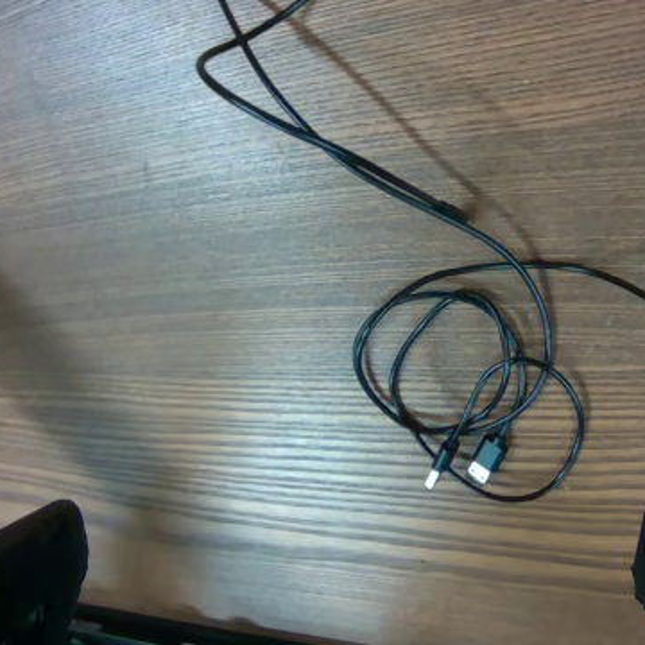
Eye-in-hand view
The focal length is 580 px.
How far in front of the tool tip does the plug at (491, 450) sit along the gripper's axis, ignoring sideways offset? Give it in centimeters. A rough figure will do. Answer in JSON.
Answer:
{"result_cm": 19}
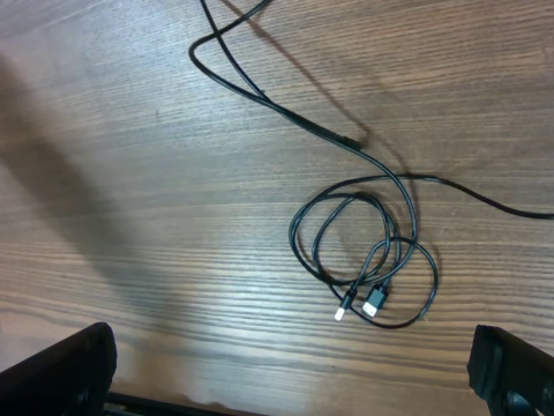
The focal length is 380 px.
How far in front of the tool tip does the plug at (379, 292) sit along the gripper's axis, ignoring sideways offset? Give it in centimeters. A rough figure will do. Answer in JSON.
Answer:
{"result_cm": 19}
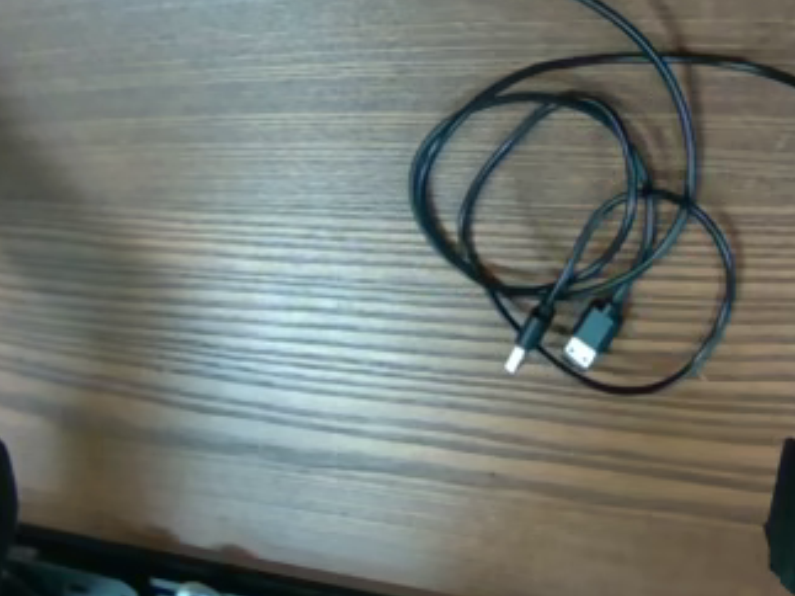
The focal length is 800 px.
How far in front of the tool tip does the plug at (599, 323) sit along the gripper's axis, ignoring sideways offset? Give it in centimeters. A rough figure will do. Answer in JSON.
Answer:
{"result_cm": 19}
